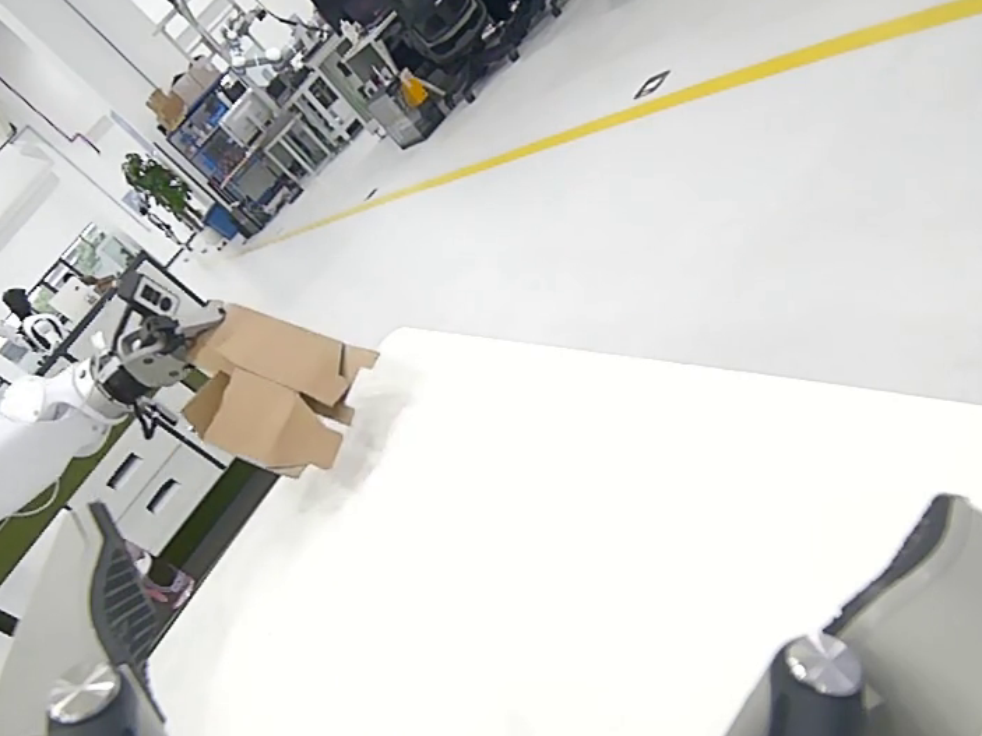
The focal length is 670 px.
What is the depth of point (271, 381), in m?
0.645
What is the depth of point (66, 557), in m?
0.098
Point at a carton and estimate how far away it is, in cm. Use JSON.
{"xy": [277, 381], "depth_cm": 65.1}
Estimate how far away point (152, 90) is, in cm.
449.8
